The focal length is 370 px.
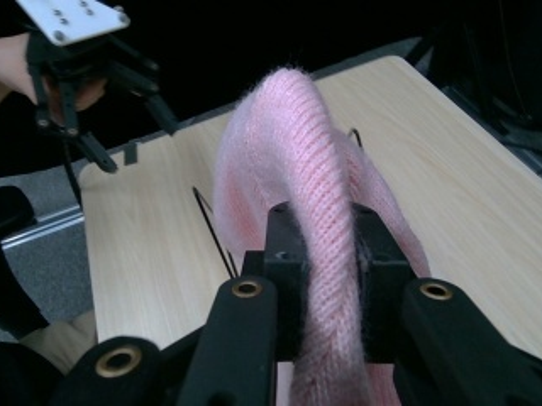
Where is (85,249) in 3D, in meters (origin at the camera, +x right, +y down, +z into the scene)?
(-0.673, 0.169, 1.349)

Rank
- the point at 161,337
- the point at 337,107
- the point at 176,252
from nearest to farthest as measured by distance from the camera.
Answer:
the point at 161,337, the point at 176,252, the point at 337,107

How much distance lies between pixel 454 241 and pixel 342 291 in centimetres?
42.4

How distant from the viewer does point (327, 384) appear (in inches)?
3.05

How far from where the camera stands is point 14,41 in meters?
0.35

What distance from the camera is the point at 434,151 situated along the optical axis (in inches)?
20.87

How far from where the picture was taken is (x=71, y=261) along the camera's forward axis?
1.33m

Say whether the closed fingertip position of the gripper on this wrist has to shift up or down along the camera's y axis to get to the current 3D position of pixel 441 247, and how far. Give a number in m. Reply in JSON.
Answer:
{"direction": "down", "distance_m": 0.046}

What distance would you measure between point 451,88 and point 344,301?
68.40 inches

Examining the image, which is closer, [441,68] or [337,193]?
[337,193]

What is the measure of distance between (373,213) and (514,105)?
5.344 ft

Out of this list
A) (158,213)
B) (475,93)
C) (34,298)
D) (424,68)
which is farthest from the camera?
(424,68)

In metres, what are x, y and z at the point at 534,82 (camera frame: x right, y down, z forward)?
(0.944, -0.434, 1.281)

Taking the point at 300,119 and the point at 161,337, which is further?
the point at 161,337

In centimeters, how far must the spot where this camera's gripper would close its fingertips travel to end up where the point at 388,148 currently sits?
47.1

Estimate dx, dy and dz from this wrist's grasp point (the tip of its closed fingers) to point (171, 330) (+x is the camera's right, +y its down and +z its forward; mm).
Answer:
(-126, 139, 314)

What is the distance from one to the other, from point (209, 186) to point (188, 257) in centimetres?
11.5

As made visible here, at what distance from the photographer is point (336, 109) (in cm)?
60.8

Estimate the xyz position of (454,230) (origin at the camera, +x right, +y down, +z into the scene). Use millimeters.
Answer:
(230, 35, 452)

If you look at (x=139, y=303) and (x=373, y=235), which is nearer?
(x=373, y=235)

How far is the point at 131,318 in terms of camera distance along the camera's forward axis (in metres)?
0.44

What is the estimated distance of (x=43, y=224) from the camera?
4.715ft

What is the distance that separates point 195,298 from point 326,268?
0.39 m

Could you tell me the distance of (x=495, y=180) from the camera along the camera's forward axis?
1.595 feet

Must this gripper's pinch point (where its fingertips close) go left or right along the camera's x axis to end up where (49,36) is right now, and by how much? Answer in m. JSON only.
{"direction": "left", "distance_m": 0.175}

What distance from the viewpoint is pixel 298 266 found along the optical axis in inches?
3.05

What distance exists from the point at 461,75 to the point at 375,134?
1.28 m
